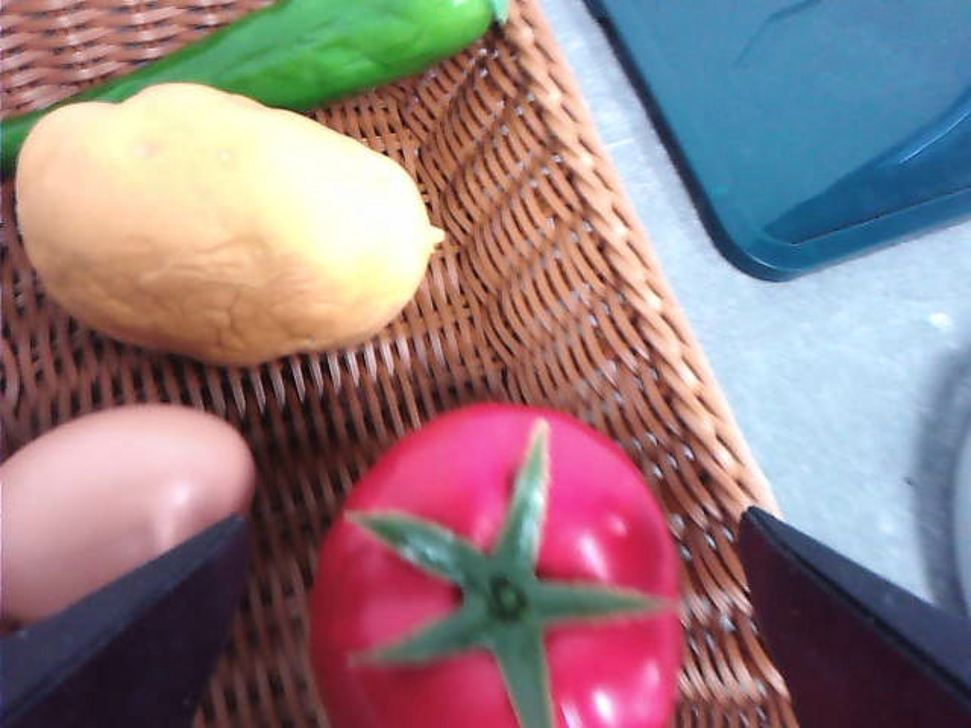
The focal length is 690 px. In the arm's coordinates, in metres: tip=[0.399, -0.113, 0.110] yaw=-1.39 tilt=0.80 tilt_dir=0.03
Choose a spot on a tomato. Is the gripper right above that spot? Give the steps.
Tomato: at (501, 583)
Going straight down, the gripper lands at: (499, 533)
Offset right in the picture ≈ 0.001 m
Offset up in the picture ≈ -0.008 m
Picture right, in the arm's axes = (cos(yaw), sin(yaw)) = (cos(-1.39), sin(-1.39)) = (0.180, -0.984)
Picture up, in the arm's axes = (-sin(yaw), cos(yaw)) = (0.984, 0.180)
Move = offset right × picture right + offset up × picture up = 0.001 × (0.180, -0.984) + (-0.008) × (0.984, 0.180) = (-0.008, -0.002) m
Goal = tip + move = (0.399, -0.113) + (-0.008, -0.002) = (0.391, -0.115) m
Length of the move = √((-0.008)² + (-0.002)²) = 0.008 m
Lined up (within 0.02 m)? 0.008 < 0.02, so yes
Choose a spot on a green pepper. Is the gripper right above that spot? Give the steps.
Green pepper: at (305, 46)
Going straight down, the gripper lands at: (499, 533)
Offset right in the picture ≈ -0.049 m
Offset up in the picture ≈ 0.132 m
Picture right, in the arm's axes = (cos(yaw), sin(yaw)) = (cos(-1.39), sin(-1.39)) = (0.180, -0.984)
Picture up, in the arm's axes = (-sin(yaw), cos(yaw)) = (0.984, 0.180)
Move = offset right × picture right + offset up × picture up = -0.049 × (0.180, -0.984) + 0.132 × (0.984, 0.180) = (0.121, 0.072) m
Goal = tip + move = (0.399, -0.113) + (0.121, 0.072) = (0.520, -0.041) m
Length of the move = √(0.121² + 0.072²) = 0.141 m
Lined up (within 0.02 m)? 0.141 ≥ 0.02, so no
